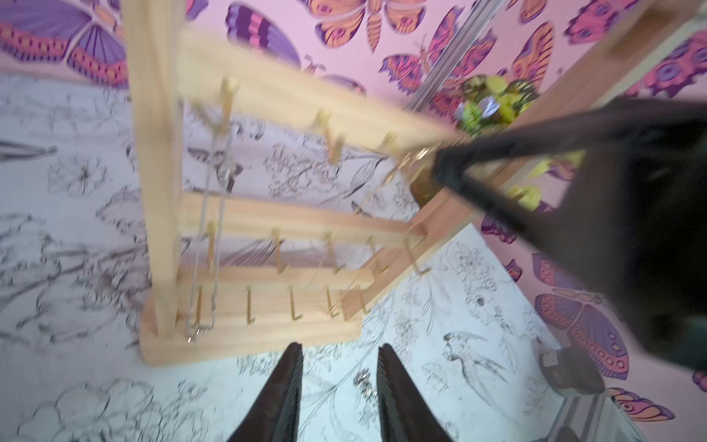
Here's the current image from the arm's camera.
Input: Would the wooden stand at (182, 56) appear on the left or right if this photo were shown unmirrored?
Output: Left
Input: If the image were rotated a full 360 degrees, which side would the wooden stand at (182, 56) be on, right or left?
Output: Left
